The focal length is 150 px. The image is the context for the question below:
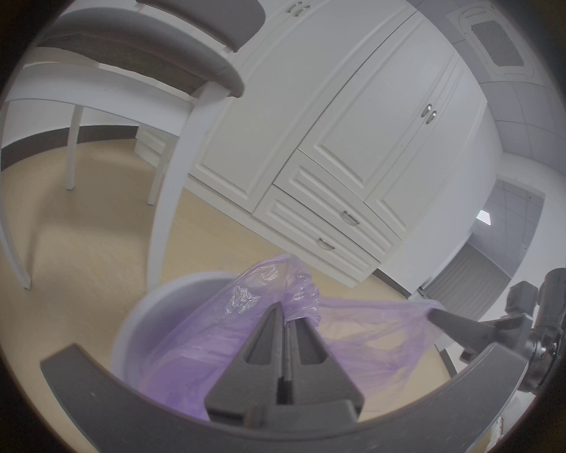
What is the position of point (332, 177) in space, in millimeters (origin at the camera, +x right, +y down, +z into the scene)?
(221, -216, 632)

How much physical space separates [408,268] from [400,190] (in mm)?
1490

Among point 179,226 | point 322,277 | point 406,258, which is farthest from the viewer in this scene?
point 406,258

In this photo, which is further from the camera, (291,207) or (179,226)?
(291,207)

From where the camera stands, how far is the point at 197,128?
13.5 cm

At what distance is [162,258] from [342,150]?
705 mm

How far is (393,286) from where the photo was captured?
164.9 centimetres

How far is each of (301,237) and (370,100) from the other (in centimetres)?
72.3

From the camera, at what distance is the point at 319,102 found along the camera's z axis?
0.51 metres

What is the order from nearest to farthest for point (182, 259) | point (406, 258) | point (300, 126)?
1. point (182, 259)
2. point (300, 126)
3. point (406, 258)

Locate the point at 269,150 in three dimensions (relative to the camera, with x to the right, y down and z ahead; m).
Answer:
(-0.052, -0.324, 0.599)

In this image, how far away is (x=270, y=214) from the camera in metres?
0.72

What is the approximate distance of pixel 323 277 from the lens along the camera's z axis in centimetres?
83.2

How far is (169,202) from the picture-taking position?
16.9cm

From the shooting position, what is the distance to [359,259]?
0.82 metres

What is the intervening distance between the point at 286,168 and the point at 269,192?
5.23 inches

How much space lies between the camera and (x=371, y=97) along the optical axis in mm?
472

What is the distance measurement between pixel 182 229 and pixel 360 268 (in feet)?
3.07

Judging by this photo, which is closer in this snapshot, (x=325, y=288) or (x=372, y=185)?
(x=372, y=185)

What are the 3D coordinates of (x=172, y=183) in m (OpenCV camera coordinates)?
(-0.134, -0.053, 0.159)

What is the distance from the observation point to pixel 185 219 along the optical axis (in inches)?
21.11

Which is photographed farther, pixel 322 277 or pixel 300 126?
pixel 322 277

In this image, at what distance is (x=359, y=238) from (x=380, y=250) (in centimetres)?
17.5
